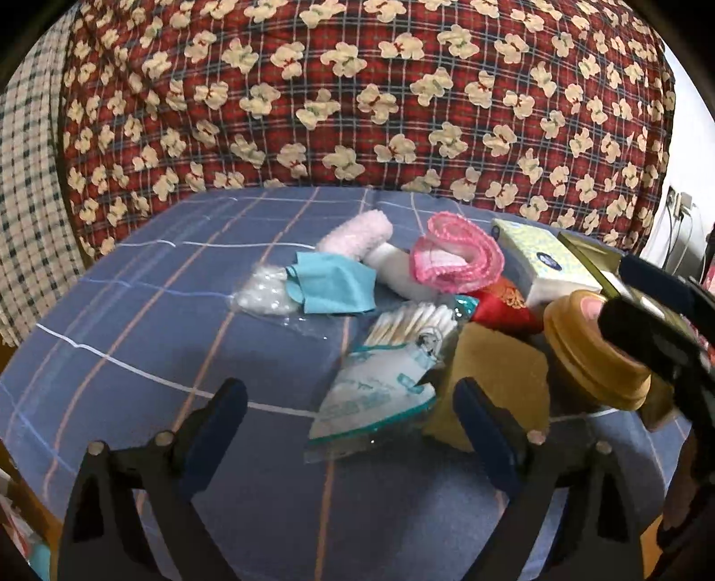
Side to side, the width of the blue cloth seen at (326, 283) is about 4.3 cm.
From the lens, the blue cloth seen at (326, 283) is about 19.1 cm away.
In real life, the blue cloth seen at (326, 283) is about 6.6 cm long.
